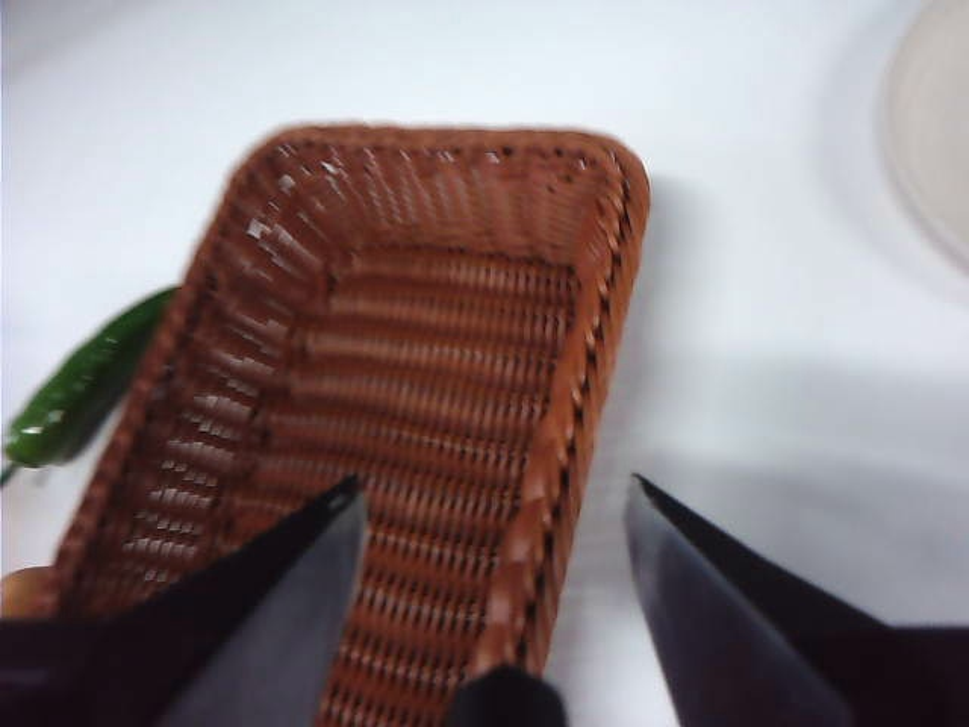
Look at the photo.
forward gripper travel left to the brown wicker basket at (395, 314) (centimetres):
21.4
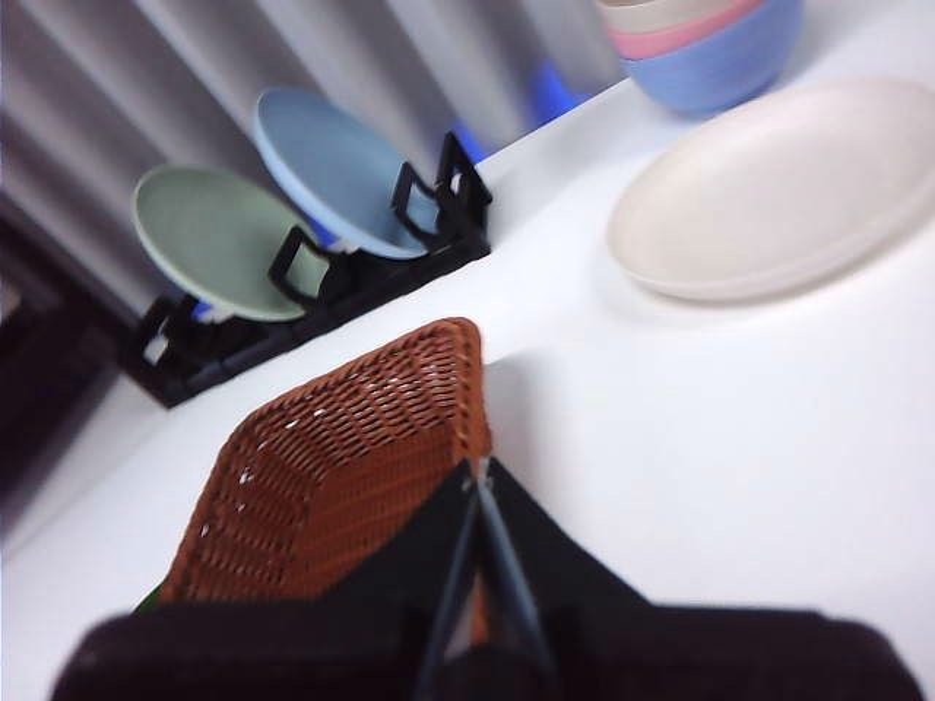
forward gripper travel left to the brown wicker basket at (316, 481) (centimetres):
27.5
